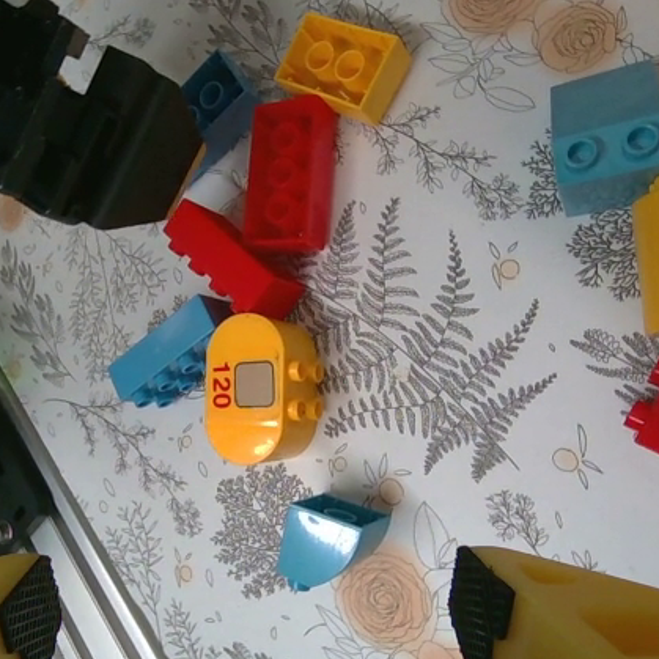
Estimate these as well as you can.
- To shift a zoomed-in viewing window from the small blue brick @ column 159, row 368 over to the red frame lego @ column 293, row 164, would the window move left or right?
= right
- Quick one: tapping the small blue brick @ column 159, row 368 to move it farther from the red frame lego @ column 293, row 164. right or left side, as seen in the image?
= right
